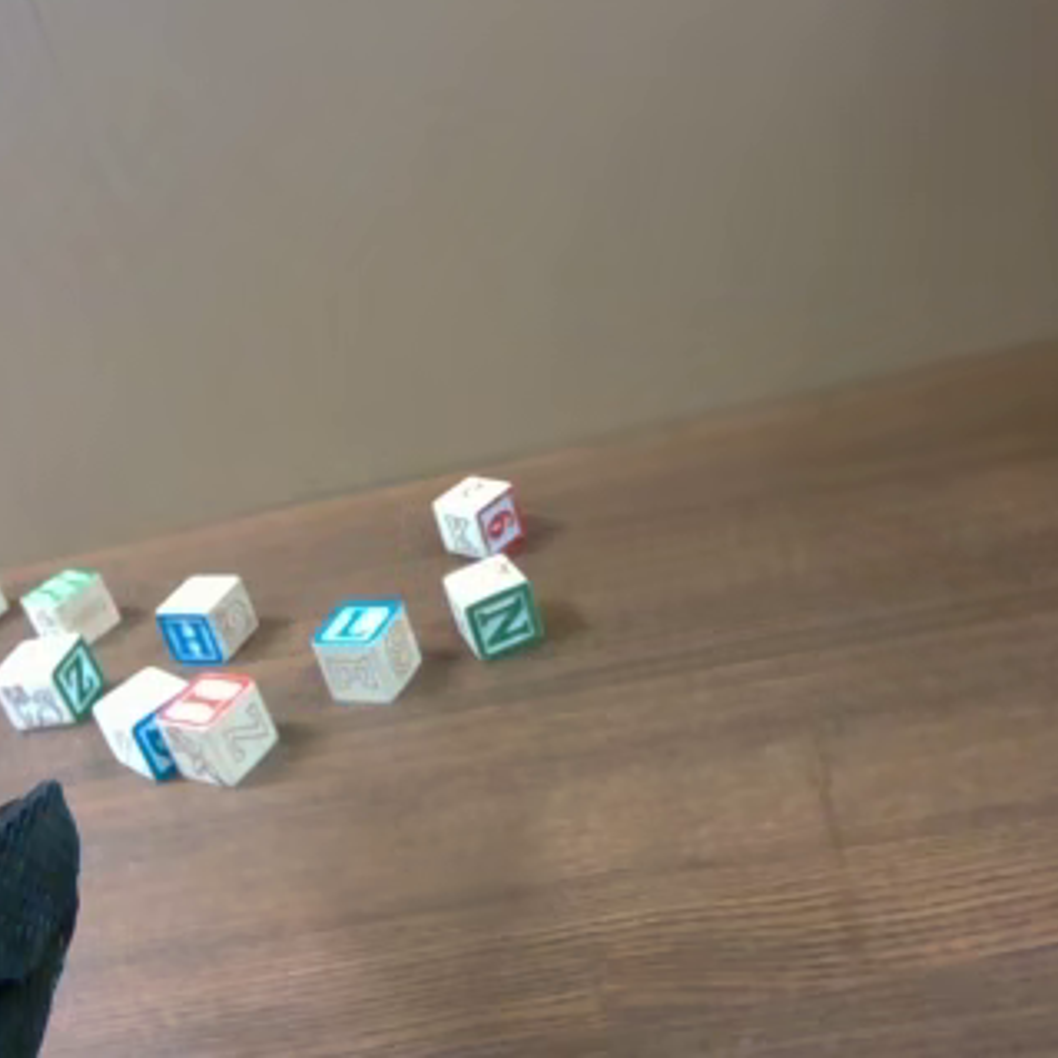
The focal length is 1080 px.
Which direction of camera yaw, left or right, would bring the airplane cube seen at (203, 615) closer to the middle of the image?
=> left
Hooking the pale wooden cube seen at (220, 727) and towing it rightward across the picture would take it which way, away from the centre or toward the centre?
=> toward the centre
